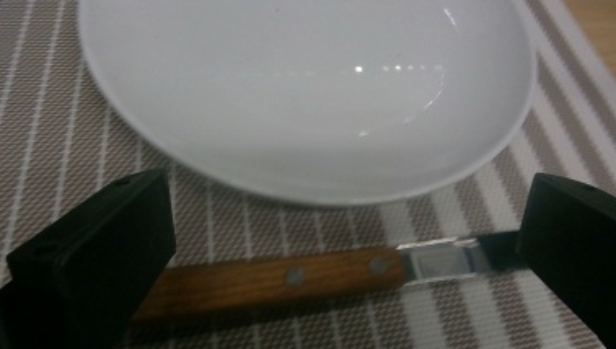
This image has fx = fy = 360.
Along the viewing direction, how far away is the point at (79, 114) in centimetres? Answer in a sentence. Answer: In camera coordinates, the point at (79, 114) has a depth of 13.7 cm.
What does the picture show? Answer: A white dish and a wooden-handled utensil that looks like a knife lie on a striped woven mat, with dark gripper fingers at the sides.
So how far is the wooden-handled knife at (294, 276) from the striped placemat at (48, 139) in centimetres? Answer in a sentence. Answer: A string stretched from the wooden-handled knife at (294, 276) to the striped placemat at (48, 139) would measure 10.5 cm.
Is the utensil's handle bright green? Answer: No, the handle is brown wood.
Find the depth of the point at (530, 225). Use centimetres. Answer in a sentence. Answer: The distance between the lens and the point at (530, 225) is 8.1 cm.
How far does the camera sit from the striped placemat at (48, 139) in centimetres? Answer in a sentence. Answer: The striped placemat at (48, 139) sits 13.1 cm from the camera.
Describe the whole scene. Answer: A glossy, empty-looking white dish sits on a striped, woven grey and white mat. In front of it lies a utensil with a brown wooden handle and a metal part, which looks like a knife. Two black gripper fingers reach in from the left and right edges.
